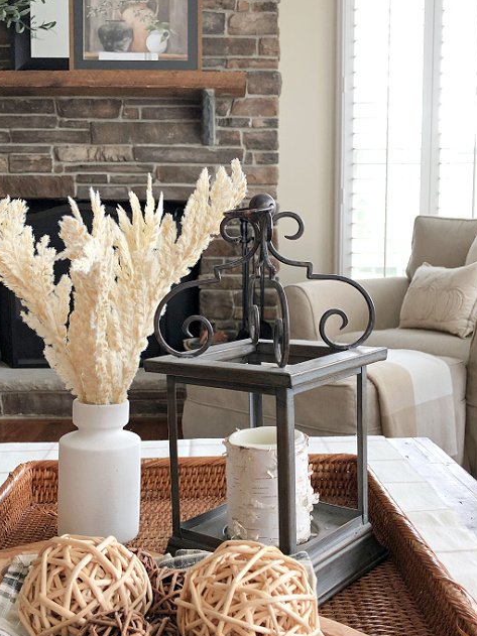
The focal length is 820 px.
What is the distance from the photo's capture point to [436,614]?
0.77 metres

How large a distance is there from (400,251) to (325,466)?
330 centimetres

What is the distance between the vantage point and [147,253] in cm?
87

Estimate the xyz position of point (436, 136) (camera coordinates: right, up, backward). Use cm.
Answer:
(103, 94, -429)

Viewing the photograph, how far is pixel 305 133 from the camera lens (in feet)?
14.2

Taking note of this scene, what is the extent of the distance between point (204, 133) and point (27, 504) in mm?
3053

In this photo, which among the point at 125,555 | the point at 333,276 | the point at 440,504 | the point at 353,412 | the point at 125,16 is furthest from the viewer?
the point at 125,16

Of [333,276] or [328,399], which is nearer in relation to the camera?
[333,276]

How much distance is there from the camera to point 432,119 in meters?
4.28

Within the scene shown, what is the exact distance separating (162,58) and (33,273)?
3.17 meters

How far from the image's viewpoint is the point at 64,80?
373 cm

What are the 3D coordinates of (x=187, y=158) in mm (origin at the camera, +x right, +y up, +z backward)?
(-251, 778, -4037)

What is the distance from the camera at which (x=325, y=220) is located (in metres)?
4.37

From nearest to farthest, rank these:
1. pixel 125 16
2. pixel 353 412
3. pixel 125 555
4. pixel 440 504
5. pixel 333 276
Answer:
pixel 125 555 → pixel 333 276 → pixel 440 504 → pixel 353 412 → pixel 125 16

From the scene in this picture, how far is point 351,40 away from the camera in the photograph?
424 centimetres

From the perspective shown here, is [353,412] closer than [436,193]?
Yes

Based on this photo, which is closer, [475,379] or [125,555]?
[125,555]

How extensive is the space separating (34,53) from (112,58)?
16.4 inches

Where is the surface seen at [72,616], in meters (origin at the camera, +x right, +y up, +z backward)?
(-0.13, -0.23, -0.61)

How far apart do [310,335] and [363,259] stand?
150cm

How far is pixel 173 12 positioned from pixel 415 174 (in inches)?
58.1

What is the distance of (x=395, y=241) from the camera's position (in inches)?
171

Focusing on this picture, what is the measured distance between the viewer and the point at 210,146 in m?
4.01
